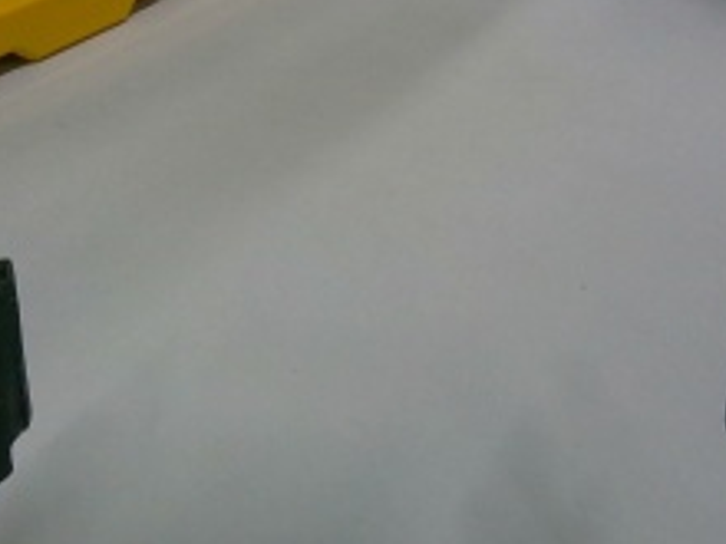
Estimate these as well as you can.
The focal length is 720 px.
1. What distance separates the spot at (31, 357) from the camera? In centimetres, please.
16.7 centimeters
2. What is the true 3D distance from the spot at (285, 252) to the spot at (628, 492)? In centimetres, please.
10.6 centimeters
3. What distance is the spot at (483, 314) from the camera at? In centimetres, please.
19.3 centimeters
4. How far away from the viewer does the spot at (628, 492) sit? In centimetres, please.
15.9 centimeters
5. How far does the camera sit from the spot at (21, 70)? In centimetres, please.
26.6 centimeters
